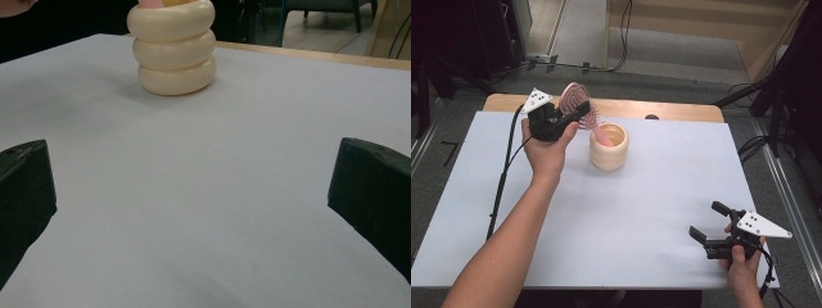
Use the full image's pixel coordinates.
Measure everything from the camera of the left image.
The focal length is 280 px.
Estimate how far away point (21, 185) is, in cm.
7.3
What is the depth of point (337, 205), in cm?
8.8
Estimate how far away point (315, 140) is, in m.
0.24
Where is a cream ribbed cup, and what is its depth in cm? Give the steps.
Location: (176, 48)
Edges: (133, 48), (213, 48)
Size in the image = 213 − 133 = 80 px
Actual size ≈ 9.6 cm
Distance = focal length × actual size / size in the image = 280 × 9.6 / 80 = 33.6 cm
